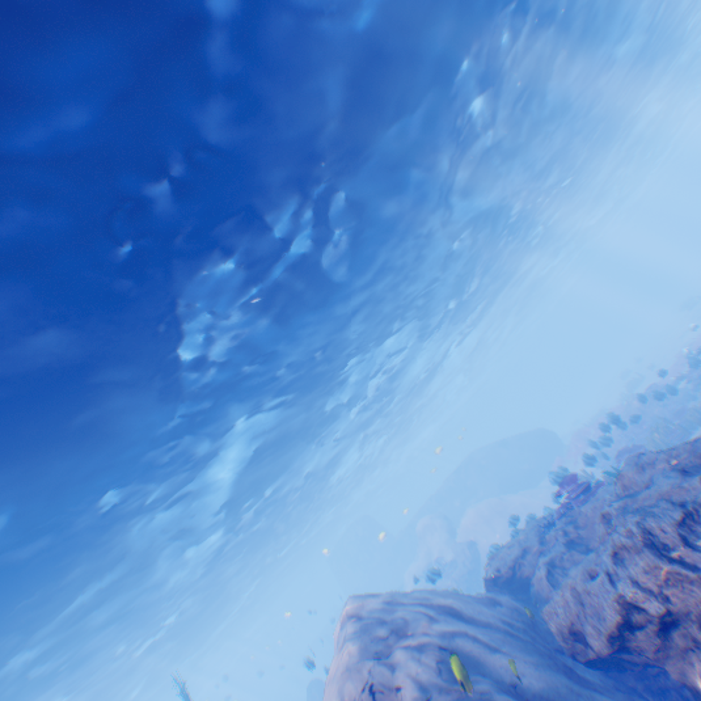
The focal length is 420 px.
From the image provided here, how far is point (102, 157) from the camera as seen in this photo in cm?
650

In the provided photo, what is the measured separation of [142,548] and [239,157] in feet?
52.6

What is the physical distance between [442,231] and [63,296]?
587 inches

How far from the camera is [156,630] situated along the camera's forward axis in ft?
86.4

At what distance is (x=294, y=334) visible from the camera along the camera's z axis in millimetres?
14777

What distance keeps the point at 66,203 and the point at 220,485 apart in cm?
1488

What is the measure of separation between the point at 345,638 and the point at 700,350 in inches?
792

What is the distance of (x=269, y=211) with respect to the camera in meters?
9.96

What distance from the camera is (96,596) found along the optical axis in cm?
1693

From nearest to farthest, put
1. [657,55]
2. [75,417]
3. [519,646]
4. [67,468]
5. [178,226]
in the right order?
[519,646]
[178,226]
[75,417]
[67,468]
[657,55]

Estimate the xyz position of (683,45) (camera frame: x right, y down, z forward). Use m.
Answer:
(21.87, -20.15, 27.36)

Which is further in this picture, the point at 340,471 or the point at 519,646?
the point at 340,471

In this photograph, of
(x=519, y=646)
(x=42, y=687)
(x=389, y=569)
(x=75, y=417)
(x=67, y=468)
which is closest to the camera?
(x=519, y=646)

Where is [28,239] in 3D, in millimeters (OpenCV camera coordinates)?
(-5177, -1796, 6491)

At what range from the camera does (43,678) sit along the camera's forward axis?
724 inches

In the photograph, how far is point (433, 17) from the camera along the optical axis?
31.8 ft

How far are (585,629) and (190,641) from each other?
39.3 metres

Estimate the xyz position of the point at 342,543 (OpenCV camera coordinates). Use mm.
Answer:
(-1024, 22814, 51104)

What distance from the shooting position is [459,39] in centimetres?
1091

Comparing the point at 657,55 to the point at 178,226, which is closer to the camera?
the point at 178,226

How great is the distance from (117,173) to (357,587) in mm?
50284

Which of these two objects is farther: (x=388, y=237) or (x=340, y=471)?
(x=340, y=471)

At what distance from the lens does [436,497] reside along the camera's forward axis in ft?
138
